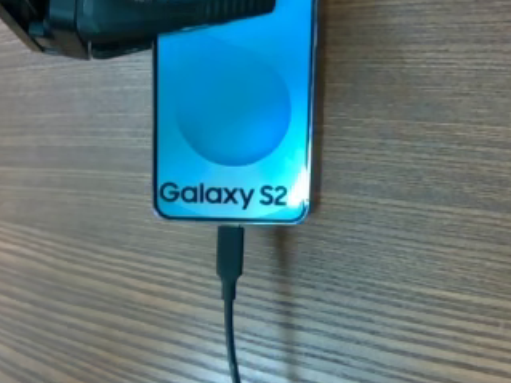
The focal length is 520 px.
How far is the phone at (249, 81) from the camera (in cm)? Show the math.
Actual size ≈ 6.6 cm
Edges: (155, 79), (313, 84)
Apparent size = sqrt((313 - 155)^2 + (84 - 79)^2) = 158 px
Depth = focal length * actual size / apparent size = 520 * 6.6 / 158 = 21.7 cm
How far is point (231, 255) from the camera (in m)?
0.24
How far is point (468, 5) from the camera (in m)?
0.20
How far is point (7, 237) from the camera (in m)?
0.36
